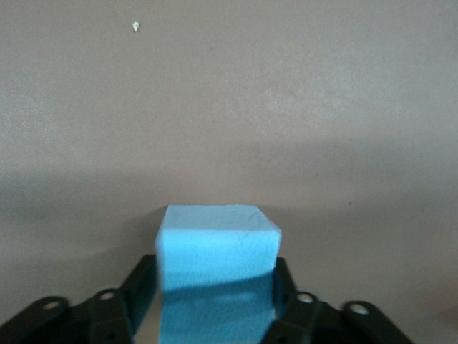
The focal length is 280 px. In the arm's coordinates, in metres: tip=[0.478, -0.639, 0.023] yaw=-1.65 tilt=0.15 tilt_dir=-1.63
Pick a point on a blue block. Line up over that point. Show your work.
Blue block: pixel (217, 276)
Going straight down, the gripper lands at: (213, 280)
Offset right in the picture ≈ 0.000 m
Offset up in the picture ≈ 0.013 m
Picture right, in the arm's axes = (cos(yaw), sin(yaw)) = (cos(-1.65), sin(-1.65)) = (-0.079, -0.997)
Picture up, in the arm's axes = (-sin(yaw), cos(yaw)) = (0.997, -0.079)
Move = offset right × picture right + offset up × picture up = 0.000 × (-0.079, -0.997) + 0.013 × (0.997, -0.079) = (0.013, -0.001) m
New position = tip + move = (0.478, -0.639) + (0.013, -0.001) = (0.491, -0.640) m
Distance to move = √(0.013² + (-0.001)²) = 0.013 m
Lined up before the move (within 0.02 m)? 0.013 < 0.02, so yes
